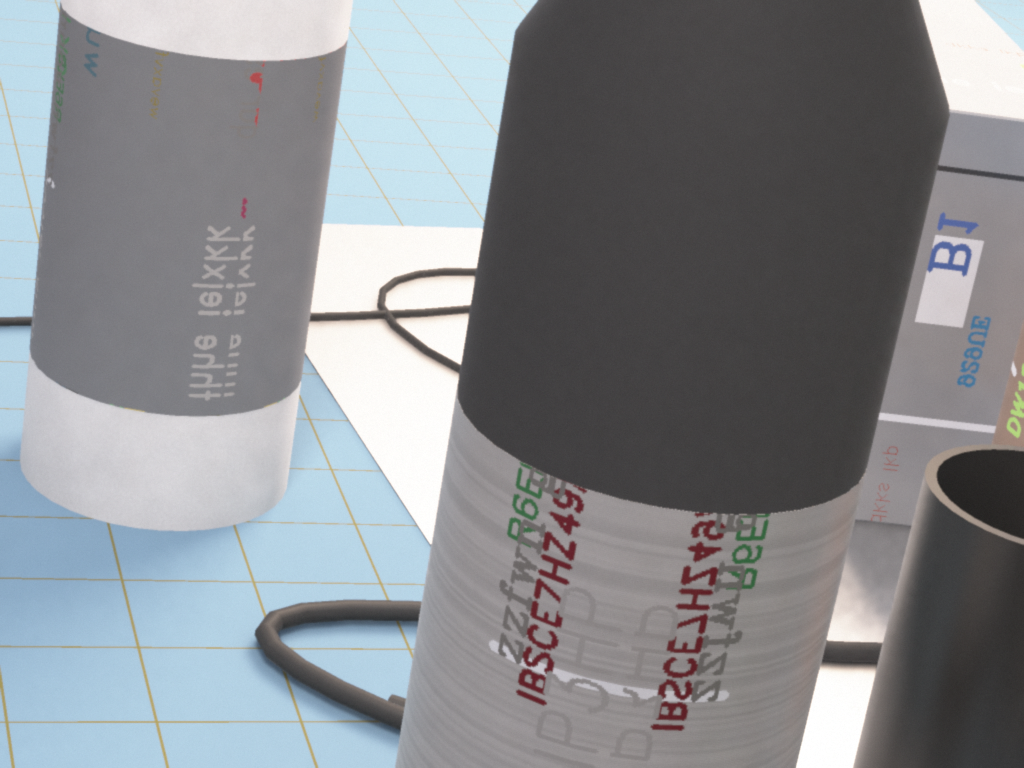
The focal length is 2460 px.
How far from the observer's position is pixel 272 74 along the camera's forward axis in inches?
28.56

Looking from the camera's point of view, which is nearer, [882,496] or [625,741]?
[625,741]

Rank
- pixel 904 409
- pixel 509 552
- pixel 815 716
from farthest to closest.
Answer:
pixel 904 409, pixel 815 716, pixel 509 552

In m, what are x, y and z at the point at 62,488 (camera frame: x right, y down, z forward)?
(-0.142, 0.033, 0.778)

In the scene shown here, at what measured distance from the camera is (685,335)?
466mm

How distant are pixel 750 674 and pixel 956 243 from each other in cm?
35.4

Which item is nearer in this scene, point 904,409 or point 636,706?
point 636,706

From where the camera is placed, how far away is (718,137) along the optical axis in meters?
0.451

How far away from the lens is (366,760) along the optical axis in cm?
67.0

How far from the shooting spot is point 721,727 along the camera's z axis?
0.504m

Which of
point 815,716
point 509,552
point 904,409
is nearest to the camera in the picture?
point 509,552

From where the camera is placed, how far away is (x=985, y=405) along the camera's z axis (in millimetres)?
849

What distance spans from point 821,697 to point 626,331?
301 mm

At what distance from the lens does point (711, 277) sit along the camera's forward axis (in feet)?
1.514

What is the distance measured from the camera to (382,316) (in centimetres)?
96.6

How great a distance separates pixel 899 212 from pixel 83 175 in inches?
13.28

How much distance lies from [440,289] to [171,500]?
0.854ft

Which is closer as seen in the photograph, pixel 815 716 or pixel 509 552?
pixel 509 552

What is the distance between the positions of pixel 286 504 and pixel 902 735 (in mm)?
246

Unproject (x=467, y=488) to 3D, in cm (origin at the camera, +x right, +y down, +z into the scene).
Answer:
(-0.9, 2.1, 50.5)

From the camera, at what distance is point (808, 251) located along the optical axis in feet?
1.517

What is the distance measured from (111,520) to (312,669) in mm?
111

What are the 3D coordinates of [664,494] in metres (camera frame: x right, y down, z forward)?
(0.030, 0.022, 0.479)
